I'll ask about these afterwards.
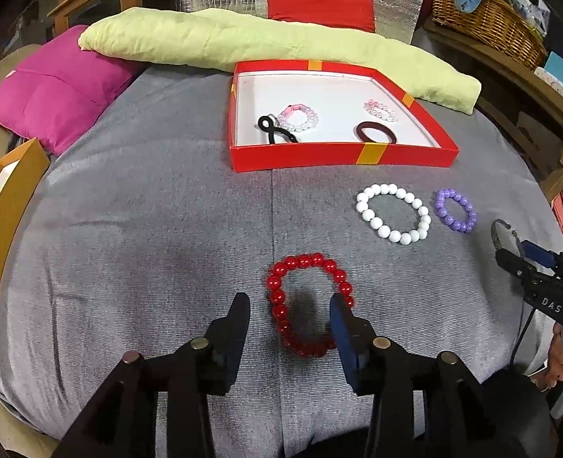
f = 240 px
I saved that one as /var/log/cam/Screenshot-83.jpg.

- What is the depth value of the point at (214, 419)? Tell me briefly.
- 10.4 cm.
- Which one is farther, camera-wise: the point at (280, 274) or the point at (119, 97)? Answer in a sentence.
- The point at (119, 97) is further.
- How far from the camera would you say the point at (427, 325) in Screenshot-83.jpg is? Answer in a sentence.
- I'd say 13.5 cm.
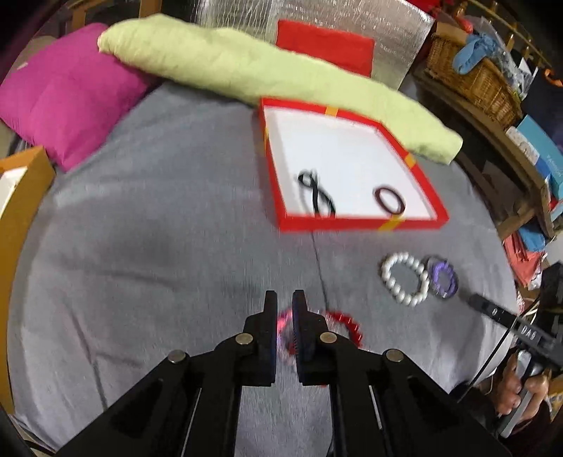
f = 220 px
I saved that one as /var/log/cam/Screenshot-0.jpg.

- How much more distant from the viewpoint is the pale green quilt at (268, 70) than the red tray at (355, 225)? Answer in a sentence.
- My estimate is 5.3 cm.
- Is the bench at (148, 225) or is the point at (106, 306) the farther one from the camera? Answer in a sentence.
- The bench at (148, 225) is further.
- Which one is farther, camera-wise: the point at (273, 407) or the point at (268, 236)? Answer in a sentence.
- I'd go with the point at (268, 236).
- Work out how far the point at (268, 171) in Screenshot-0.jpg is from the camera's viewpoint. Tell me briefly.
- Close to 25.1 cm.
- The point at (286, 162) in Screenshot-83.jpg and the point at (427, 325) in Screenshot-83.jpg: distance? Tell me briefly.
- About 18.0 cm, straight-line.
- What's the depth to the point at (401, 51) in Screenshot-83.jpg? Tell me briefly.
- 36.6 cm from the camera.
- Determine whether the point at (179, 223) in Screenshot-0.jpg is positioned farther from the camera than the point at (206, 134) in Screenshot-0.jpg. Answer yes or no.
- No.
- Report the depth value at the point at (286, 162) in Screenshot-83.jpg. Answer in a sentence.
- The point at (286, 162) in Screenshot-83.jpg sits about 20.8 cm away.
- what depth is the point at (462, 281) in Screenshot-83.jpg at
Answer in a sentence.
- It's 15.2 cm away.
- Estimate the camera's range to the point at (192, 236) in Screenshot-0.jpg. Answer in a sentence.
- That's 18.3 cm.
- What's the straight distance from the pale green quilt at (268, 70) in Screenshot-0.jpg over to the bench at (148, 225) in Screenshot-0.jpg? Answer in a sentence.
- It's about 30.4 cm.
